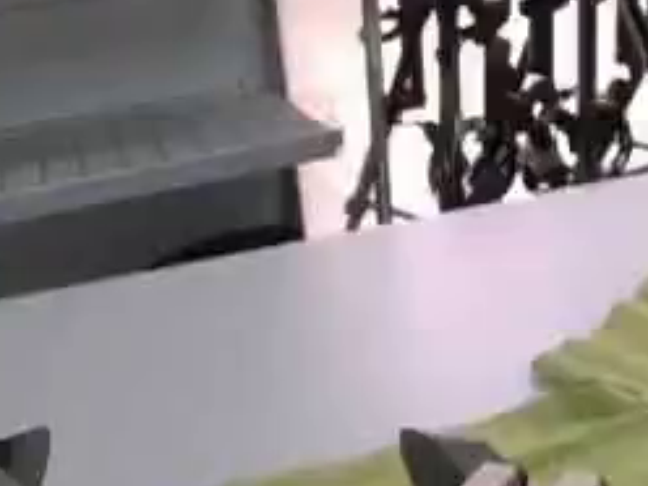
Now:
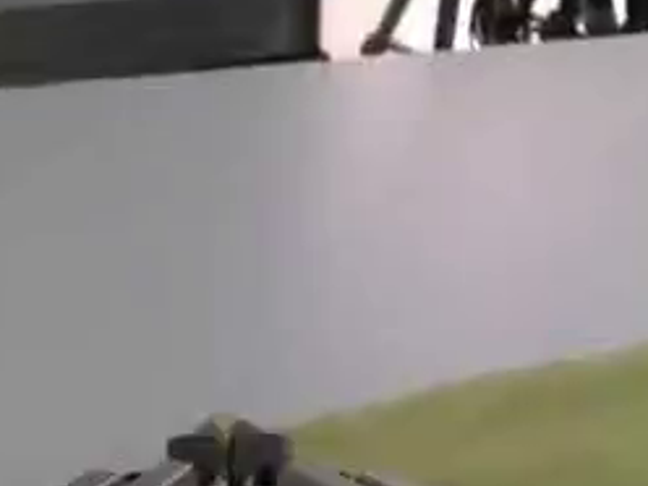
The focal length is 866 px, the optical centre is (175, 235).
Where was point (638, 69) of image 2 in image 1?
[458, 236]
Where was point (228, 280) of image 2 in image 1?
[108, 429]
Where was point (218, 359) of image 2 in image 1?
[89, 480]
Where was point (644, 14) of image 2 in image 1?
[587, 152]
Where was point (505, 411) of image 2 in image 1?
out of view
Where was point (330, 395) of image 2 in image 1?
out of view
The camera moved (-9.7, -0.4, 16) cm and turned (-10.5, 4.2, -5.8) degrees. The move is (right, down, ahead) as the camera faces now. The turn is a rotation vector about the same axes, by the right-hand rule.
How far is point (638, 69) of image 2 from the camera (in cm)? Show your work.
Same point in image 1: (458, 236)
Lens distortion: small
Without the rotation = (458, 236) rotated by (10.5, -4.2, 5.8) degrees = (399, 103)
Shift in x = 399 - 638 = -239 px
Pixels from centre = 399 - 175 = 224 px
Depth = (focal length * move right - pixels from centre * move ahead) / shift = (866 * (-9.7) - 224 * 16) / (-239) = (-8400.2 - 3584) / (-239) = -11984.2 / (-239) = 50.1 cm
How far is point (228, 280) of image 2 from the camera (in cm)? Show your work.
Same point in image 1: (108, 429)
Lens distortion: small
Without the rotation = (108, 429) rotated by (10.5, -4.2, 5.8) degrees = (35, 258)
Shift in x = 35 - 228 = -193 px
Pixels from centre = 35 - 175 = -140 px
Depth = (focal length * move right - pixels from centre * move ahead) / shift = (866 * (-9.7) - (-140) * 16) / (-193) = (-8400.2 - (-2240)) / (-193) = -6160.2 / (-193) = 31.9 cm
